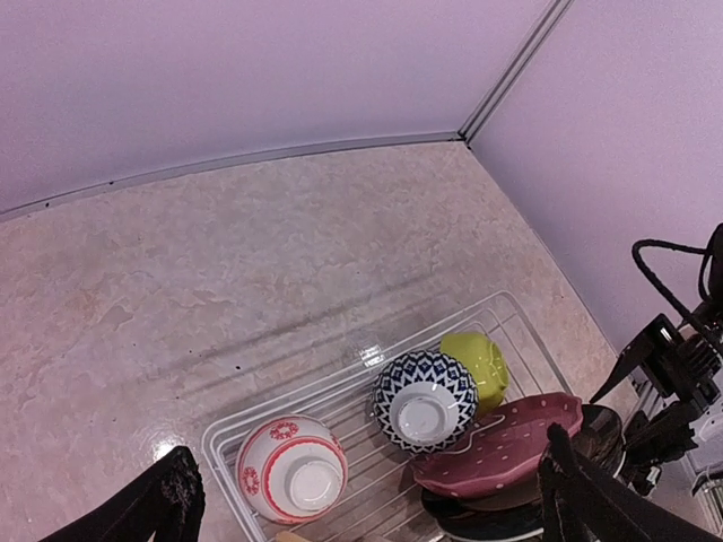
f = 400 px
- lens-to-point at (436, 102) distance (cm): 78.4
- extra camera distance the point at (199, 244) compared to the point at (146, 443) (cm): 14.9
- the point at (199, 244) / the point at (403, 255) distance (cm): 30.2
